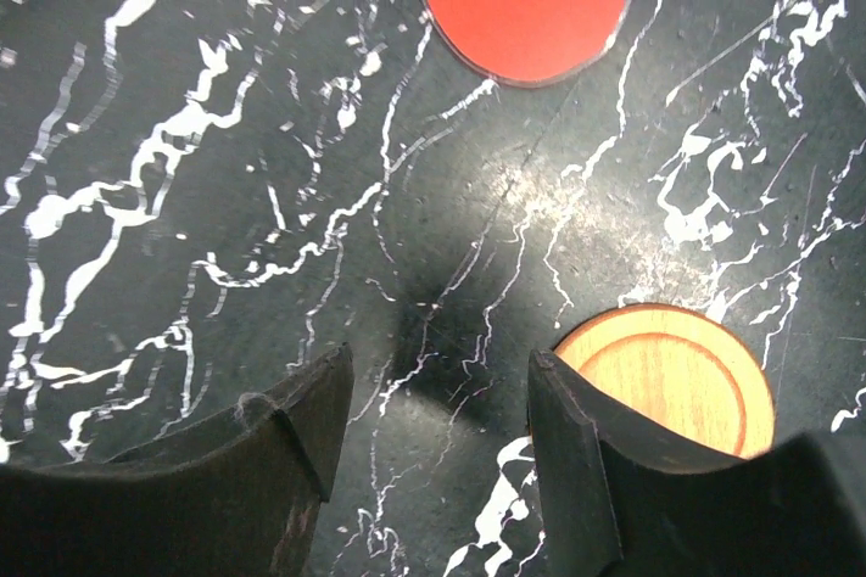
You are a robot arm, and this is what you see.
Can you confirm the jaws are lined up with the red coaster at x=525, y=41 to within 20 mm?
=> No.
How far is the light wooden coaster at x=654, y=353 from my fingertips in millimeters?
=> It measures 93 mm.
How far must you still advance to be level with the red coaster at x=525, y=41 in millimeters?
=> I'd say 114 mm.
